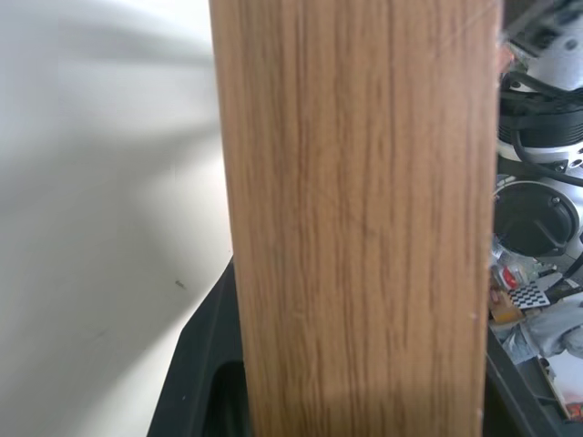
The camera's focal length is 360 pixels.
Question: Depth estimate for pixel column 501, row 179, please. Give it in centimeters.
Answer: That's 26.0 cm.

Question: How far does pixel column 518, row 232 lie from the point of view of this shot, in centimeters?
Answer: The camera is 25.7 cm from pixel column 518, row 232.

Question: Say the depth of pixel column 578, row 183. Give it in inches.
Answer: I'd say 9.4 in.

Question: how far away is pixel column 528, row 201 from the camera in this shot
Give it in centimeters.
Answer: About 25.2 cm.

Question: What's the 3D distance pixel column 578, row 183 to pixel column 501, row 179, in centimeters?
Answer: About 4.6 cm.

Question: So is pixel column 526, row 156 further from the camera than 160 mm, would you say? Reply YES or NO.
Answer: YES

